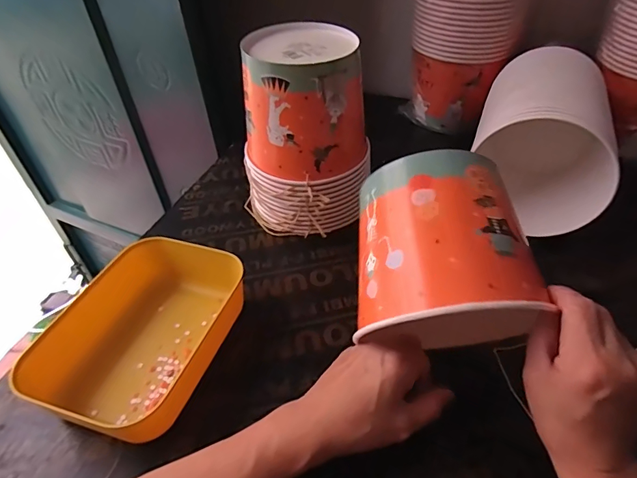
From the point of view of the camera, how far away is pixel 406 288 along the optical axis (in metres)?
0.299

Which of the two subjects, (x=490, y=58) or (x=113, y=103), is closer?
(x=490, y=58)

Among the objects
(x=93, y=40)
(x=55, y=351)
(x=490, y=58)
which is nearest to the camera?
(x=55, y=351)

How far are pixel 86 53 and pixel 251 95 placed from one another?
18.44 inches

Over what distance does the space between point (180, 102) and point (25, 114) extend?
0.553m

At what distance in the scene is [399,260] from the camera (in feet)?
1.017

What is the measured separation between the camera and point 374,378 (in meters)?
0.310

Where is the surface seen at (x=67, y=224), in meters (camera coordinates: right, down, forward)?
(-0.736, -0.043, 1.317)

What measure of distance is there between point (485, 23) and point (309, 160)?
352mm

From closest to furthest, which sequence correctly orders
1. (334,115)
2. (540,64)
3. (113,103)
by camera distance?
(334,115), (540,64), (113,103)

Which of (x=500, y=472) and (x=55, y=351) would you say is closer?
(x=500, y=472)

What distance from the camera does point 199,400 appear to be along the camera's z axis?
396mm

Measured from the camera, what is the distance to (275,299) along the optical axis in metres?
0.485

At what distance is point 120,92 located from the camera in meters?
0.785

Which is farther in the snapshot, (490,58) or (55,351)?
(490,58)

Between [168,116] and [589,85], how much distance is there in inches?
26.60

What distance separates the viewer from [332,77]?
44.1cm

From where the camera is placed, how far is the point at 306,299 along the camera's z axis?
0.480 m

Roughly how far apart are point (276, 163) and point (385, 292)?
0.823 feet

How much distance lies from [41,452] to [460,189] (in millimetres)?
409

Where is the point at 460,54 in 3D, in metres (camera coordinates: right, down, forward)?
(0.219, -0.283, 0.631)

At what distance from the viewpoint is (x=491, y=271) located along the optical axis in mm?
285

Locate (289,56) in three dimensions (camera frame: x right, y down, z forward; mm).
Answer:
(-31, -201, 466)
